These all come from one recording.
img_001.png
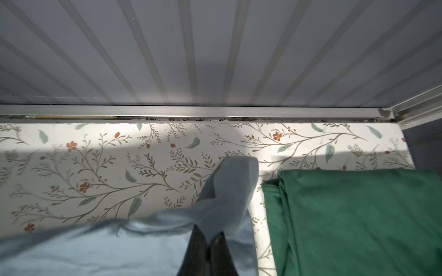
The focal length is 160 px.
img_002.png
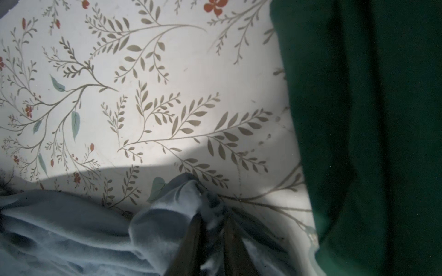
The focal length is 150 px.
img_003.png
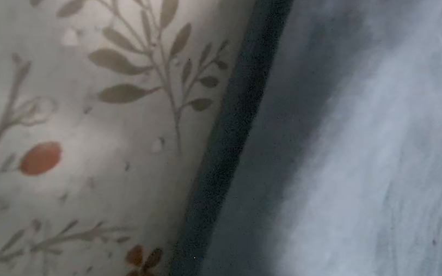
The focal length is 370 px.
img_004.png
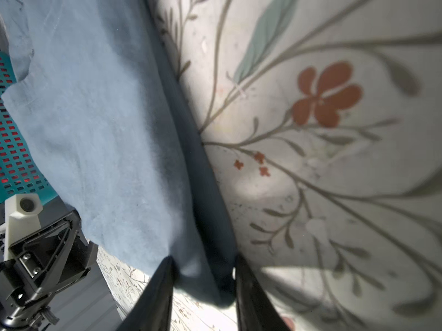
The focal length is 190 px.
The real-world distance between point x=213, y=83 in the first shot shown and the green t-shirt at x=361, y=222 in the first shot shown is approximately 11.1 in.
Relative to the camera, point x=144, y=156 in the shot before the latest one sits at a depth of 3.5 in.
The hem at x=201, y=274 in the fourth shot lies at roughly 3.4 in from the camera.
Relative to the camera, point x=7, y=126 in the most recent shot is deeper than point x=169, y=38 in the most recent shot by 9.1 in.
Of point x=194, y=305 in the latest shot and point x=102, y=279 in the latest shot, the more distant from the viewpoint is point x=102, y=279 in the latest shot.
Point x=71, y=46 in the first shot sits 7.3 in from the camera.
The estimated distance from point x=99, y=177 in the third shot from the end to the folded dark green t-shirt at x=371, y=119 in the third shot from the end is 8.4 in.
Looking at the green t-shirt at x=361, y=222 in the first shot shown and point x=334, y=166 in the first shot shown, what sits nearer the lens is the green t-shirt at x=361, y=222 in the first shot shown.
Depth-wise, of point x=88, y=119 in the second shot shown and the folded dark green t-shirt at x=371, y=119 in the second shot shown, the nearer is the folded dark green t-shirt at x=371, y=119 in the second shot shown.
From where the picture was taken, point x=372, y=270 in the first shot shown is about 8.9 in away.
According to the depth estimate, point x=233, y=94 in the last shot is 2.6 in from the camera.
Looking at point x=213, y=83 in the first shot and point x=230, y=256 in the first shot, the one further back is point x=213, y=83 in the first shot.
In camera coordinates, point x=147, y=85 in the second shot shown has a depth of 5.0 in.
